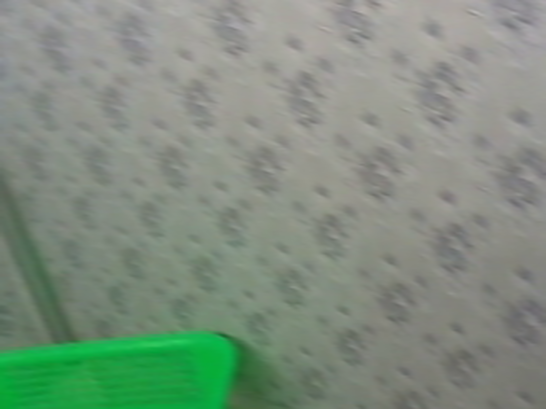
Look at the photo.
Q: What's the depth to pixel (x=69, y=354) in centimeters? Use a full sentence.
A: Pixel (x=69, y=354) is at a depth of 73.3 centimeters.
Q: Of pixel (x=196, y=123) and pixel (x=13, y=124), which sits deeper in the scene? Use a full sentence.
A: Given pixel (x=196, y=123) and pixel (x=13, y=124), the farther one from the lens is pixel (x=13, y=124).
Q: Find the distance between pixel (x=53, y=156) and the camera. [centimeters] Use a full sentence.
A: The depth at pixel (x=53, y=156) is 75.4 centimeters.
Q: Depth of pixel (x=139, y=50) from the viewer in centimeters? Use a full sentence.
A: Seen from the camera, pixel (x=139, y=50) lies at a depth of 60.5 centimeters.
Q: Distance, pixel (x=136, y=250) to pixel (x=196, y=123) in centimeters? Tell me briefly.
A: Straight-line distance, pixel (x=136, y=250) to pixel (x=196, y=123): 21.6 centimeters.
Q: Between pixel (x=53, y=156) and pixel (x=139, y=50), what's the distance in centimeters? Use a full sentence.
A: From pixel (x=53, y=156) to pixel (x=139, y=50) it is 22.0 centimeters.
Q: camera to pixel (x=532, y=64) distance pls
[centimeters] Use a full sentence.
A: The picture puts pixel (x=532, y=64) at a depth of 41.8 centimeters.
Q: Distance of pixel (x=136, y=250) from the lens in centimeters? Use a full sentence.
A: The z-distance from the camera to pixel (x=136, y=250) is 75.0 centimeters.
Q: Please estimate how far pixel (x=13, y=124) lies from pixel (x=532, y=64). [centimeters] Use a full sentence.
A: The estimated distance from pixel (x=532, y=64) to pixel (x=13, y=124) is 59.8 centimeters.
